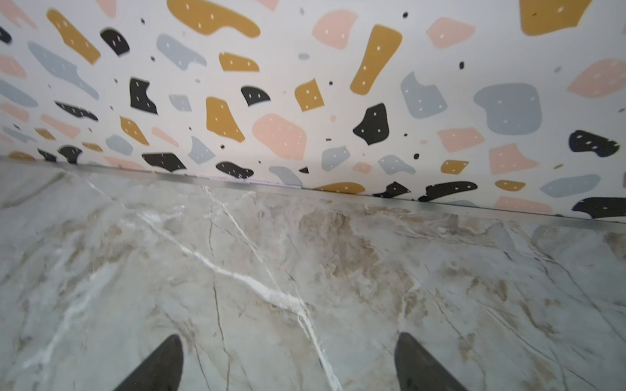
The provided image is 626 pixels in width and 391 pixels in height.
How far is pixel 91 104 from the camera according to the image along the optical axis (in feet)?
0.844

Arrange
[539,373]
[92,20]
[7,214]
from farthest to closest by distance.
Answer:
[7,214] → [539,373] → [92,20]

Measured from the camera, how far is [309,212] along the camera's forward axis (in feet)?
0.929

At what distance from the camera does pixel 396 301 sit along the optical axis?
0.773 ft

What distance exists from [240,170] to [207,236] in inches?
3.57

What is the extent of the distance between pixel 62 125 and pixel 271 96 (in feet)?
0.922

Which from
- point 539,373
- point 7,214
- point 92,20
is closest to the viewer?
point 92,20

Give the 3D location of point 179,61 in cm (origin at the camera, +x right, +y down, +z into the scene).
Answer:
(-11.4, -10.7, 20.8)

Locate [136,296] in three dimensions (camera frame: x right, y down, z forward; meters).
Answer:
(-0.178, 0.095, 0.236)

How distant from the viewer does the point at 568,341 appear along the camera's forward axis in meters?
0.221

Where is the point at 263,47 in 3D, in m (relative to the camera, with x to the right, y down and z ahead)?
(-0.038, -0.105, 0.192)

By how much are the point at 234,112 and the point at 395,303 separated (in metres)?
0.226

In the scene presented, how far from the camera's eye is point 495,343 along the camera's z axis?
0.719 ft

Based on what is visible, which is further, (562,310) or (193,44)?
(562,310)

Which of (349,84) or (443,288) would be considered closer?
(349,84)

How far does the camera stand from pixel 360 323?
22.5 centimetres

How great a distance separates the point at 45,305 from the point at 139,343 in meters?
0.117

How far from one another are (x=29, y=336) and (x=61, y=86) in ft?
0.776

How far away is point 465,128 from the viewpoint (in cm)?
22.9

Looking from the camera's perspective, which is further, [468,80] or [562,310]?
[562,310]

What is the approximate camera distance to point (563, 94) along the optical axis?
0.649 feet

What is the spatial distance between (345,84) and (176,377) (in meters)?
0.204

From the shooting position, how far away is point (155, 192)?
0.299 meters
